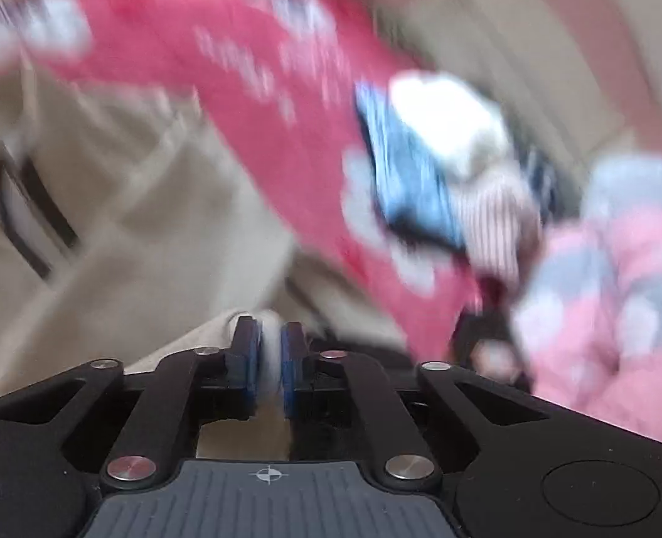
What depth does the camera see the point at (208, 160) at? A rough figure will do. 46 centimetres
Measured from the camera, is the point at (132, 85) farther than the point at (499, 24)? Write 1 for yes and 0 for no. 0
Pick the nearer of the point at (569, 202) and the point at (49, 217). The point at (49, 217)
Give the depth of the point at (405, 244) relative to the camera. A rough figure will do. 72 centimetres
